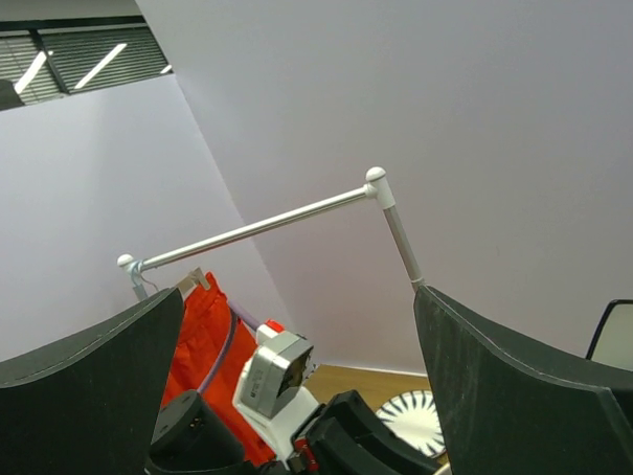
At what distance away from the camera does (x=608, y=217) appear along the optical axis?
2.156ft

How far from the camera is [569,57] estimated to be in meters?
0.596

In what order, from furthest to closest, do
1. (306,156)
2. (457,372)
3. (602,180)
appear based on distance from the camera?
1. (306,156)
2. (602,180)
3. (457,372)

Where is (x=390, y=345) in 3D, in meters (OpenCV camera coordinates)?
(0.194, 0.283, 1.071)

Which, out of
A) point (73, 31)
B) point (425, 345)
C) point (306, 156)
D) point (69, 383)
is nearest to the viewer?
point (69, 383)

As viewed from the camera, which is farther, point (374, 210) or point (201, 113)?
point (201, 113)

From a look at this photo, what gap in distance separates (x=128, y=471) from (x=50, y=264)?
0.844m

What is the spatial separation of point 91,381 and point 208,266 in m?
1.017

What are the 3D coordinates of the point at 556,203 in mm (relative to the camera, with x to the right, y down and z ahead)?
(405, -57, 694)

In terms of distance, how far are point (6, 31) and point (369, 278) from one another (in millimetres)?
2826

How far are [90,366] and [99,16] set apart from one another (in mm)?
3542

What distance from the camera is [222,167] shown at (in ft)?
3.780

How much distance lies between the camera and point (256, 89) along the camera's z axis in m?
0.959

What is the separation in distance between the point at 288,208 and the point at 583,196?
2.135ft

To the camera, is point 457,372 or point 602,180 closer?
point 457,372

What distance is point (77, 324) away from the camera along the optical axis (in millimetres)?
821

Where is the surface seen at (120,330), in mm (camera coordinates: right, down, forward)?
(-50, 24, 103)

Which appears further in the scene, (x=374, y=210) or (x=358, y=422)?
(x=374, y=210)

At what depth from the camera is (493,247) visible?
2.603 feet

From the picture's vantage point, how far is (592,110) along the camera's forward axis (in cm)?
60.9

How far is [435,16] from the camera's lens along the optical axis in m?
0.674

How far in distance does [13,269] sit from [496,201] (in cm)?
90.4

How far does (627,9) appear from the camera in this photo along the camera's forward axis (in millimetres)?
541
